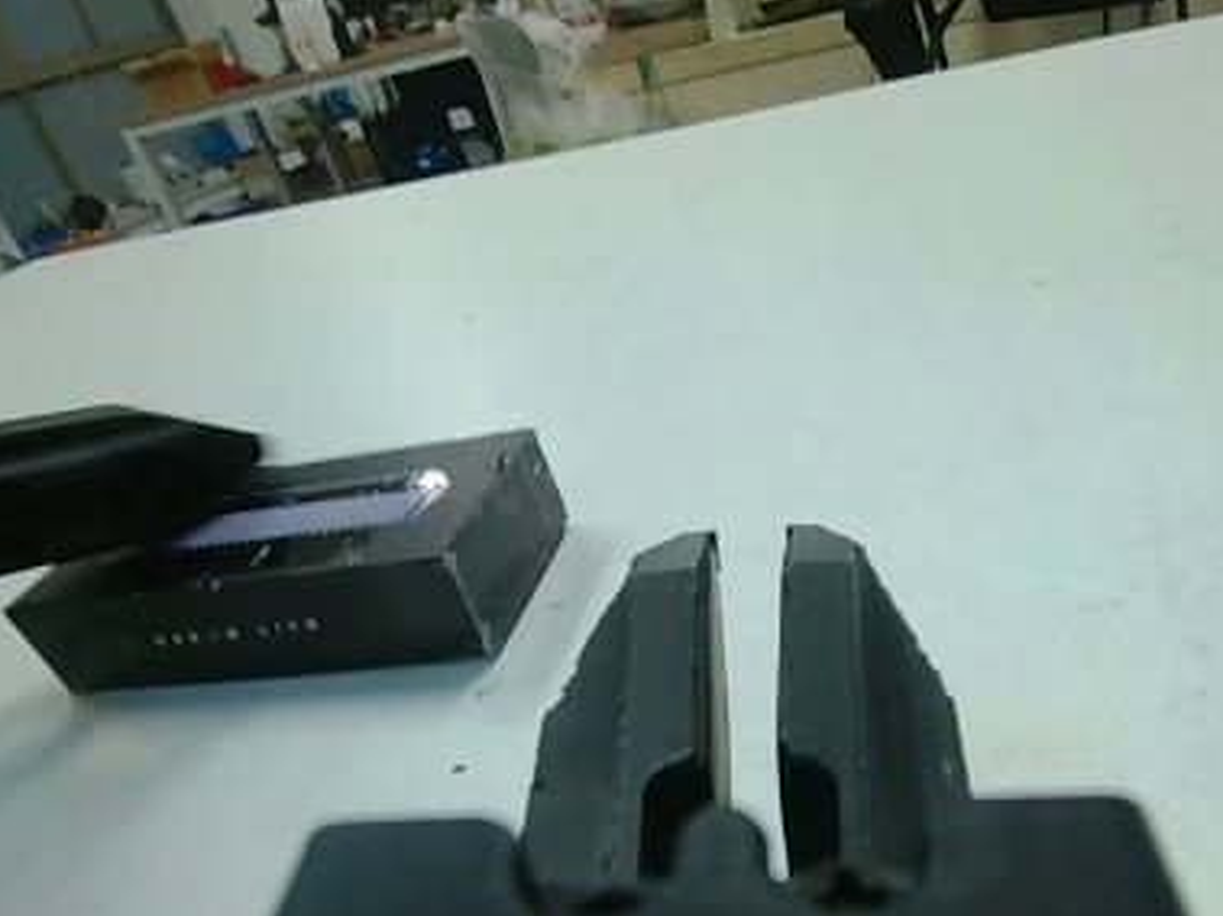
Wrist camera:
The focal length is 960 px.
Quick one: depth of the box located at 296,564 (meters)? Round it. 0.21 m.
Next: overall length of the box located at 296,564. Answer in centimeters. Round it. 13 cm.
